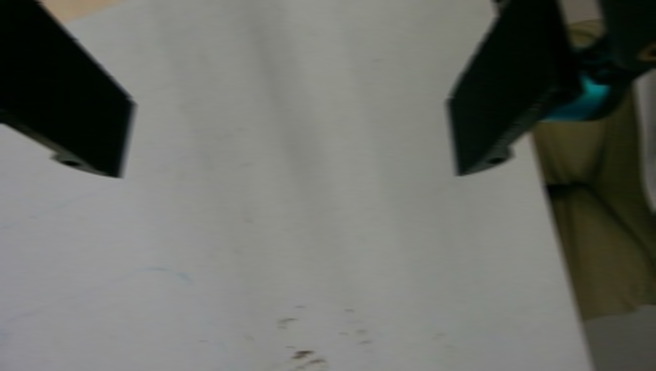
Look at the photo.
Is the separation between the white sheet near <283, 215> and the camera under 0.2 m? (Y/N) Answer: N
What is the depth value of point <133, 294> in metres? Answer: 0.276
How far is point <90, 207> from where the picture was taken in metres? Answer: 0.266
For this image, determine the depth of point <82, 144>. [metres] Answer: 0.080
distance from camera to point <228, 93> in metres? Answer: 0.259
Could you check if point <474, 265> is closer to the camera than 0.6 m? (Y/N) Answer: Y
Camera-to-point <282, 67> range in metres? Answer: 0.258
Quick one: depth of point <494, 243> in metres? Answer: 0.283
